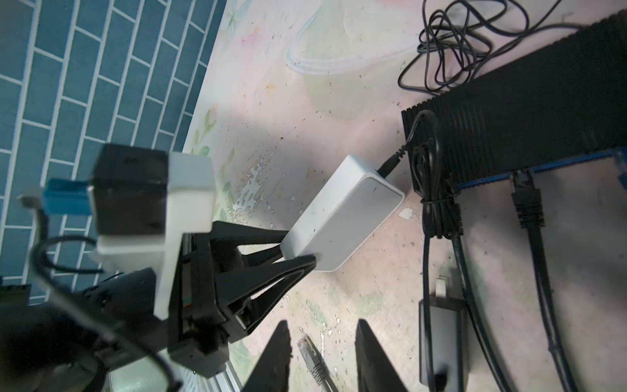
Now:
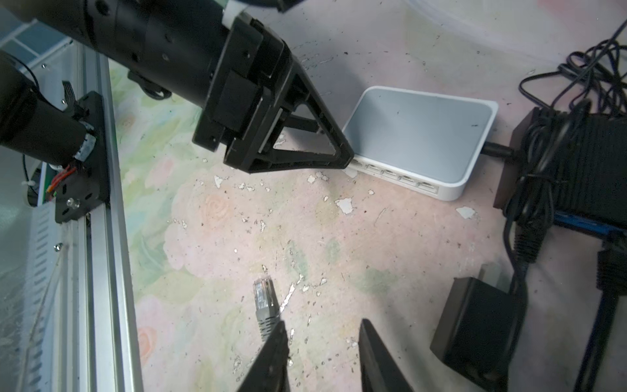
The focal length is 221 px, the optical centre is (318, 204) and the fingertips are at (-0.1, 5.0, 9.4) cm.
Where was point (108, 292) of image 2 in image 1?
[228, 386]
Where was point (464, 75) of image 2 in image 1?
[359, 102]
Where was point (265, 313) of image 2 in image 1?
[311, 363]
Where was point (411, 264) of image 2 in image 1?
[387, 277]
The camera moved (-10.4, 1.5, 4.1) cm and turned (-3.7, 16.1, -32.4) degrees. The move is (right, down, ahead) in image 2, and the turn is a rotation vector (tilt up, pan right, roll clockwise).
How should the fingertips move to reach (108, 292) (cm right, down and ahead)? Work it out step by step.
Match in image 1: (228, 386)
Lens distortion: small, but non-square pixels can throw off triangulation
Estimated depth ~ 23.3 cm
Right of the camera ~ -22.3 cm
Down from the camera ~ 8.6 cm
From the fingertips = (right, down, depth) - fingertips = (-22.3, 8.6, 23.3) - (-0.1, 5.0, 9.4) = (-22.2, 3.6, 13.9) cm
If I closed now, would that point be between the fingertips? no
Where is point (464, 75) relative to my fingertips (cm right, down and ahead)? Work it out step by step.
Match in image 1: (359, 102)
Lens distortion: small
Corrected for the turn = (359, 102) rotated by (3.7, -16.1, 32.4) degrees = (351, 111)
Shift in x = 351 - 464 = -113 px
Pixels from centre = 351 - 318 = 33 px
Depth = (focal length * move right - pixels from centre * move ahead) / shift = (221 * (-10.4) - 33 * 4.1) / (-113) = (-2298.4 - 135.3) / (-113) = -2433.7 / (-113) = 21.5 cm
Right of the camera ~ 14.1 cm
Down from the camera ~ -11.8 cm
From the fingertips = (right, down, depth) - fingertips = (14.1, -11.8, 21.5) - (-0.1, 5.0, 9.4) = (14.2, -16.8, 12.1) cm
If I closed now, would that point be between the fingertips? no
